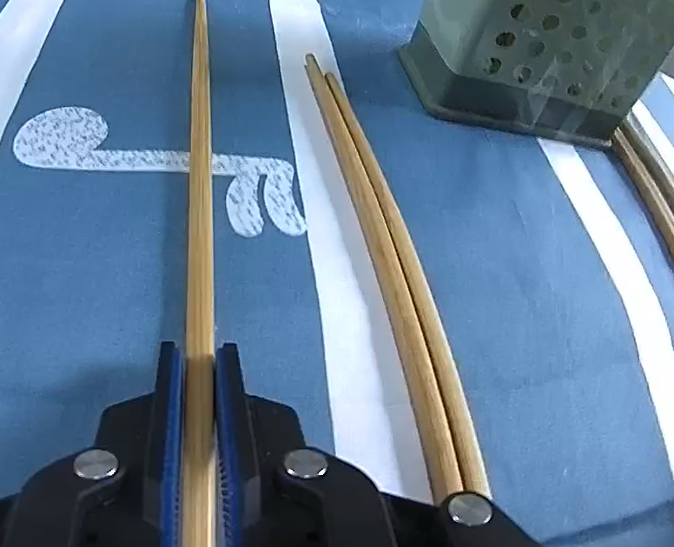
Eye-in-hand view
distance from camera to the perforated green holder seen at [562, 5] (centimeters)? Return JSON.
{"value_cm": 18.9}
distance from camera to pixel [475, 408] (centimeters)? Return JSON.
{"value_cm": 14.9}
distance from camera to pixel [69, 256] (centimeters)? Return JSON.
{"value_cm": 13.4}
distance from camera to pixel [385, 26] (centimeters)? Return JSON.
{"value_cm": 27.2}
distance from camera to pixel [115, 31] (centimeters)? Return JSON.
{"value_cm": 20.1}
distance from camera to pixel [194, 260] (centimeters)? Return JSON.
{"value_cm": 14.2}
